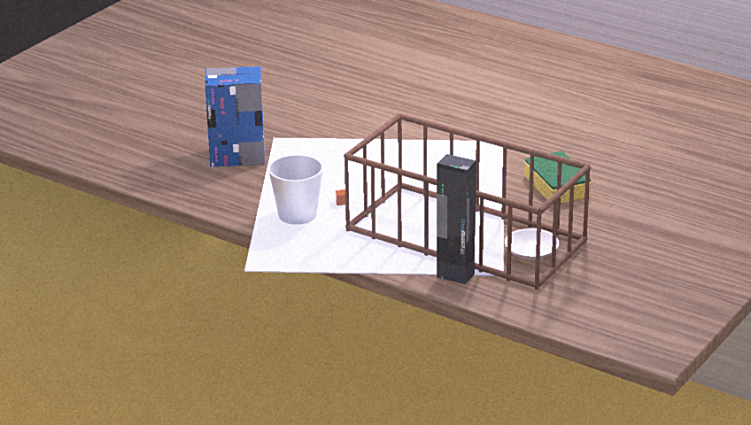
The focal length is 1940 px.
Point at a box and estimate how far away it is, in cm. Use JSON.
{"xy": [456, 218], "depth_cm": 295.3}
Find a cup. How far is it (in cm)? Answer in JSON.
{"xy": [296, 187], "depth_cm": 312.4}
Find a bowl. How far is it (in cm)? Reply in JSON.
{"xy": [528, 243], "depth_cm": 310.1}
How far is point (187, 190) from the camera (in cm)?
328.0
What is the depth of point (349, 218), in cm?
314.0
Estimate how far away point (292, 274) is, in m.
4.390
